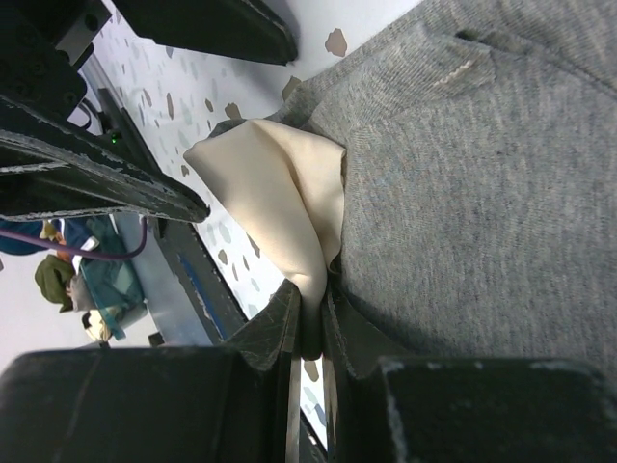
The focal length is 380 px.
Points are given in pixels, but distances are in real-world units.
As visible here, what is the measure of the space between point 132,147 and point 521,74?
0.399 m

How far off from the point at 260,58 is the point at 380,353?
0.352 feet

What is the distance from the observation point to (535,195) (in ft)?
0.243

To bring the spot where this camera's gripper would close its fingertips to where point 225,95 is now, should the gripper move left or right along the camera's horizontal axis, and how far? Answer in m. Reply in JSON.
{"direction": "left", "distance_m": 0.044}

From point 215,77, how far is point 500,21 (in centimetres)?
15.2

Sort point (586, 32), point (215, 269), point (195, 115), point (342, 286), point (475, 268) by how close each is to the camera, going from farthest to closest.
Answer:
point (215, 269)
point (195, 115)
point (342, 286)
point (475, 268)
point (586, 32)

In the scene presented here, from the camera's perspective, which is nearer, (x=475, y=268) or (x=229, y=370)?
(x=229, y=370)

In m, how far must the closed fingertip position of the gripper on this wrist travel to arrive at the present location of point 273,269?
0.062

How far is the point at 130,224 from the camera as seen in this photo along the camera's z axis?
0.654 meters

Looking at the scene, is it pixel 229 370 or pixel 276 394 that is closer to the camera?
pixel 229 370

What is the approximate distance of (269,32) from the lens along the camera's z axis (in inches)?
4.71

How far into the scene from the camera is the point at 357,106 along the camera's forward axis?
0.305ft

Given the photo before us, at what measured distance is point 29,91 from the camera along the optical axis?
0.430ft

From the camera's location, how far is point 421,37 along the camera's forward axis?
72 mm

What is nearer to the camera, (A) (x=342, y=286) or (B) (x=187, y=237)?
(A) (x=342, y=286)

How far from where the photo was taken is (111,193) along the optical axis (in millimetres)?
114

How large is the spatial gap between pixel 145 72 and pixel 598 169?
1.054ft

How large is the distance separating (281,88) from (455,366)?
0.439 feet

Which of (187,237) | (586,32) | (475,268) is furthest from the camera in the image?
(187,237)

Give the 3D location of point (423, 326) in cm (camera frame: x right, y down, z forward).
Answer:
(2.9, 2.4, 10.1)

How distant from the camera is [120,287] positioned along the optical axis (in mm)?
779

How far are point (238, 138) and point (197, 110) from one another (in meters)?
0.129

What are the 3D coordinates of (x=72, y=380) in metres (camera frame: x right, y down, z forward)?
(-0.021, 0.012, 0.032)

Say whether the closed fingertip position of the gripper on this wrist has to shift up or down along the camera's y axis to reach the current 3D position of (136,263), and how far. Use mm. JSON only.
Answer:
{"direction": "down", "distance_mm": 34}

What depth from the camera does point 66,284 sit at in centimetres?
76.8

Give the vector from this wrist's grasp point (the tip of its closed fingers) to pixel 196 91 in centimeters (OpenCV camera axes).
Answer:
(-6.8, -10.3, 7.0)

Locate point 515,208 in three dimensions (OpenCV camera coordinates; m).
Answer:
(0.041, -0.006, 0.078)
